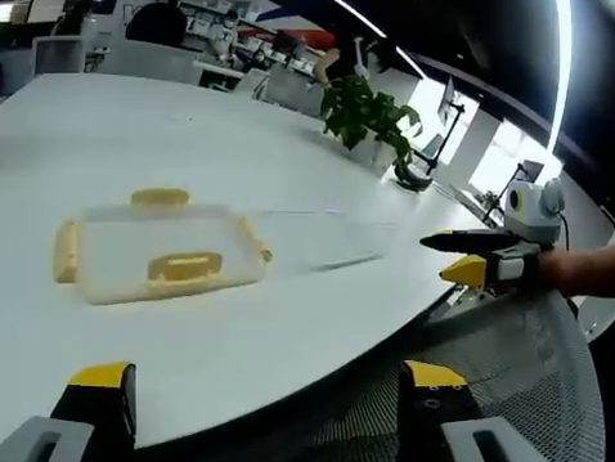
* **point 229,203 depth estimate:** 32.5 centimetres
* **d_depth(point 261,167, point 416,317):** 15.0 centimetres
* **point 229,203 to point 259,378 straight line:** 21.9 centimetres
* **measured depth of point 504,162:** 466.3 centimetres
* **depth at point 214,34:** 442.1 centimetres
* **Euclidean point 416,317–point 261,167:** 34.4 centimetres
